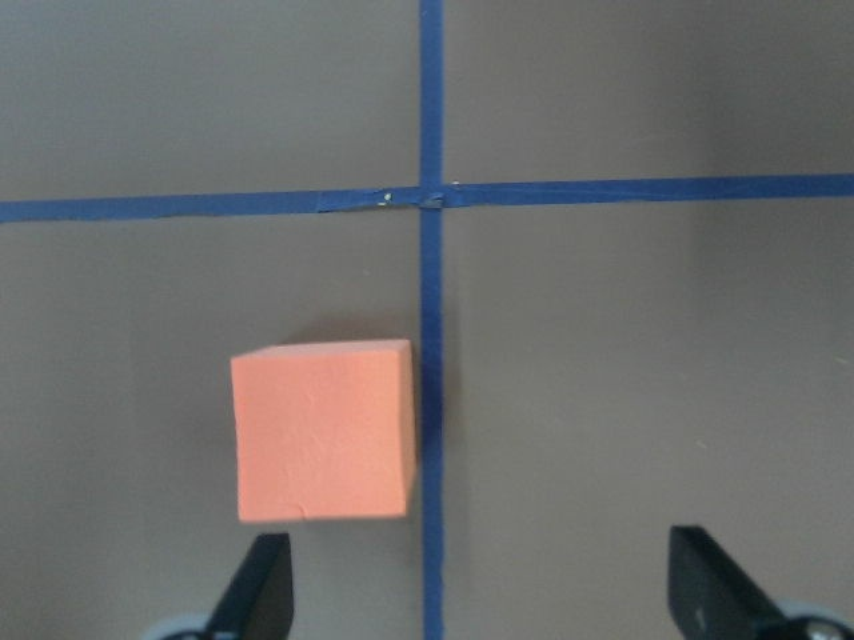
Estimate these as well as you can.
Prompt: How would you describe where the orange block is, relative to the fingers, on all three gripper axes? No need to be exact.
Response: 50 mm left, 21 mm up and 61 mm forward.

